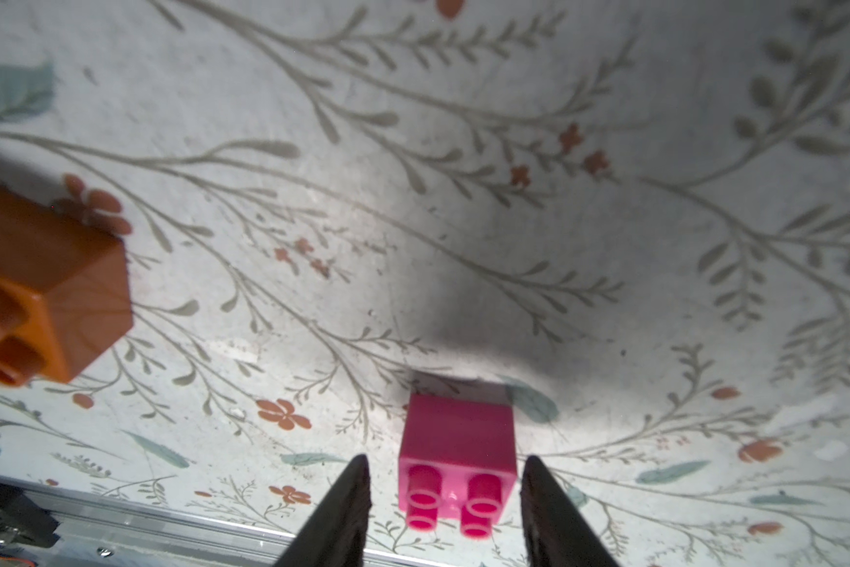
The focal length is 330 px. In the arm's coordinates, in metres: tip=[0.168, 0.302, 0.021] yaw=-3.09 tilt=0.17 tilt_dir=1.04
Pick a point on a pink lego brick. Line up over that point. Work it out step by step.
Pink lego brick: at (459, 437)
Spot straight below the gripper: (452, 472)
Error right in the image ≈ 0.002 m
Error up in the image ≈ 0.013 m
Image right, in the arm's axes = (cos(yaw), sin(yaw)) = (cos(-3.09), sin(-3.09)) = (-0.999, -0.052)
Image up, in the arm's axes = (-sin(yaw), cos(yaw)) = (0.052, -0.999)
Move = error right * image right + error up * image up = 0.002 * (-0.999, -0.052) + 0.013 * (0.052, -0.999) = (-0.001, -0.013) m
New position = tip + move = (0.168, 0.302) + (-0.001, -0.013) = (0.167, 0.289) m
Distance to move = sqrt((-0.001)^2 + (-0.013)^2) = 0.013 m
Lined up already (within 0.02 m)? 0.013 < 0.02, so yes
